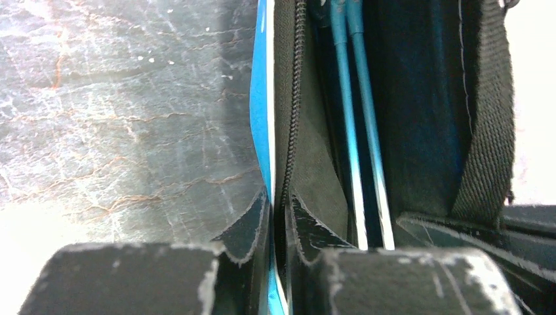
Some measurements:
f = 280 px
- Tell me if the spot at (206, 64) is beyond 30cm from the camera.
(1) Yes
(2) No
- 2
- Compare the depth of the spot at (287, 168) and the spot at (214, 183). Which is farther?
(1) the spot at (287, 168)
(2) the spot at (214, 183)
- 2
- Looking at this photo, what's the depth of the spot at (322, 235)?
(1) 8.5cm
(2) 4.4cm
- 1
